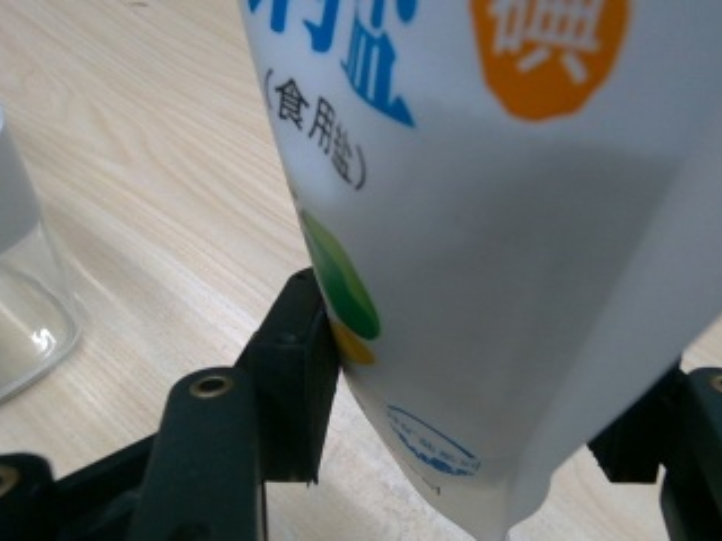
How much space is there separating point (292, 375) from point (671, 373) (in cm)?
5.6

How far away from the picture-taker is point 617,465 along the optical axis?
0.075 m

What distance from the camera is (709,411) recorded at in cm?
5.9

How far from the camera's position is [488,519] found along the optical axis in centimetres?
8.8

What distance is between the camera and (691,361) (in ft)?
0.891

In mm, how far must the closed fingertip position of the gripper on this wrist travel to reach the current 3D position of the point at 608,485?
164

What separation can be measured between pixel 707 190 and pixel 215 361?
0.211 m

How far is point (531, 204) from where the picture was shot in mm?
44

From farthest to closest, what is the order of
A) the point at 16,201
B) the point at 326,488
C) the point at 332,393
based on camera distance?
the point at 326,488, the point at 16,201, the point at 332,393

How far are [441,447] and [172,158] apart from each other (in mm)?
282

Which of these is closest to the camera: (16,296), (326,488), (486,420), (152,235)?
(486,420)

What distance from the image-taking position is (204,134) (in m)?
0.334

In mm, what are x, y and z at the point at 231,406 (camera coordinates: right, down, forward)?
(-17, 18, 66)

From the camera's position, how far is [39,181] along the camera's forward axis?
10.91 inches

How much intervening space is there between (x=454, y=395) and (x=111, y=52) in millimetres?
414

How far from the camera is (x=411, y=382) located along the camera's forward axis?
2.82 inches

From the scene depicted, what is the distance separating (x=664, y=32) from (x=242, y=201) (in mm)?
279

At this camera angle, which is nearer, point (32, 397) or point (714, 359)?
point (32, 397)

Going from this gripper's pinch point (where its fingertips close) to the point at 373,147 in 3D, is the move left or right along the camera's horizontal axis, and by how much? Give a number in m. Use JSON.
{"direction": "left", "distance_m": 0.017}

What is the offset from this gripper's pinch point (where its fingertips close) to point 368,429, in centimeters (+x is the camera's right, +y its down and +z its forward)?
(-1.4, 6.2, 10.0)

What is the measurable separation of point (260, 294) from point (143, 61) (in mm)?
243

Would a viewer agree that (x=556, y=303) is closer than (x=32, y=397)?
Yes

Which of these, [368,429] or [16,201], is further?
[368,429]

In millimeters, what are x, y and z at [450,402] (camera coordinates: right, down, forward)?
(13, 19, 69)

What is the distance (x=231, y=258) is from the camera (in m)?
0.264

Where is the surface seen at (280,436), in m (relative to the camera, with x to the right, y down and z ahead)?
(-0.012, 0.025, 0.076)

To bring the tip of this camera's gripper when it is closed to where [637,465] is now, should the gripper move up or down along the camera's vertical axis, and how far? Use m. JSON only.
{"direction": "down", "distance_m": 0.024}
